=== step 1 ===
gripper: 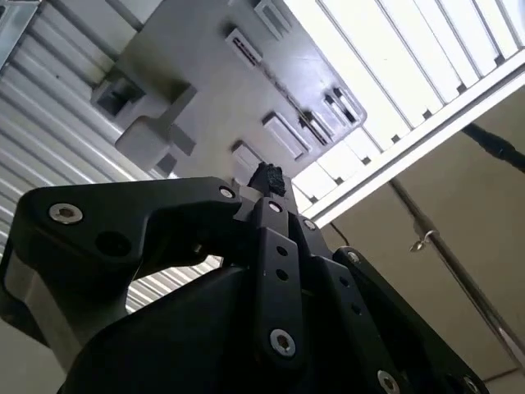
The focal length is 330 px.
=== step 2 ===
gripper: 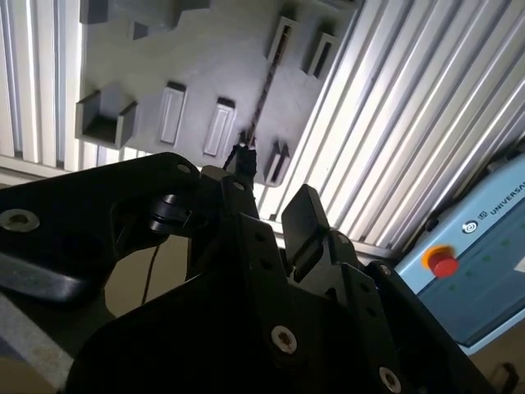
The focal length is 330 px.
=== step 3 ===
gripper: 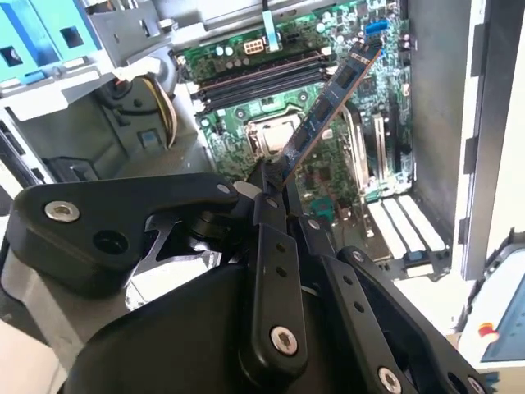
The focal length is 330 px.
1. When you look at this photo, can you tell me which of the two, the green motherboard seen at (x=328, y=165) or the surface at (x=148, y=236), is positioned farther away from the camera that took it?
the green motherboard seen at (x=328, y=165)
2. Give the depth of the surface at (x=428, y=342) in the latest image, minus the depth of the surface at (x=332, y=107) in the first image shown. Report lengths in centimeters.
-25.5 centimeters
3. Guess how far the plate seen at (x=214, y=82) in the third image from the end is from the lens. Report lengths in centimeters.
32.6 centimeters
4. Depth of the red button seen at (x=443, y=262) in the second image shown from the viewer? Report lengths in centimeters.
35.2 centimeters
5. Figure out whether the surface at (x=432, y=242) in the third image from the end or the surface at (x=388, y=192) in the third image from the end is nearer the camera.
the surface at (x=432, y=242) in the third image from the end
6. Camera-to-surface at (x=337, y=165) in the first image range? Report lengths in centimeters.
38.3 centimeters
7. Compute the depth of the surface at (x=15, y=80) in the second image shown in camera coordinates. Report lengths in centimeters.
29.2 centimeters
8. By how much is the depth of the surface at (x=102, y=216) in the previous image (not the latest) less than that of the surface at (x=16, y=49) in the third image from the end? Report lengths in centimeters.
24.1 centimeters
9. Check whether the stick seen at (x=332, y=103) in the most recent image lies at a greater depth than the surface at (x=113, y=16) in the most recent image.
no
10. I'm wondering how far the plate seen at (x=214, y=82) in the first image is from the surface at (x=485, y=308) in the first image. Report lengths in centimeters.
43.8 centimeters
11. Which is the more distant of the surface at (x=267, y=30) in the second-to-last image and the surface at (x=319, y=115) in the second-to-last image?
the surface at (x=319, y=115) in the second-to-last image
